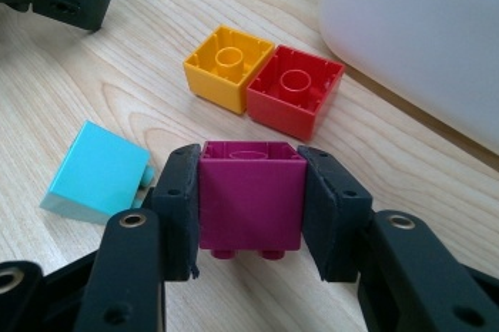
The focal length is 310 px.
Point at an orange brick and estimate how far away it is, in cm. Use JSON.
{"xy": [228, 66], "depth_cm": 14.1}
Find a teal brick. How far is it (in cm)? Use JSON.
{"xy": [100, 173], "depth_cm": 11.5}
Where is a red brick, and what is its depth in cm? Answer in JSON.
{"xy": [294, 89], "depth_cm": 13.9}
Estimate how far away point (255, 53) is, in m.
0.149
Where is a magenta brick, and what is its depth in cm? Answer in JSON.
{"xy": [248, 198], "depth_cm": 8.7}
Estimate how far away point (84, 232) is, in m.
0.130
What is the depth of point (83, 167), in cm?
11.2
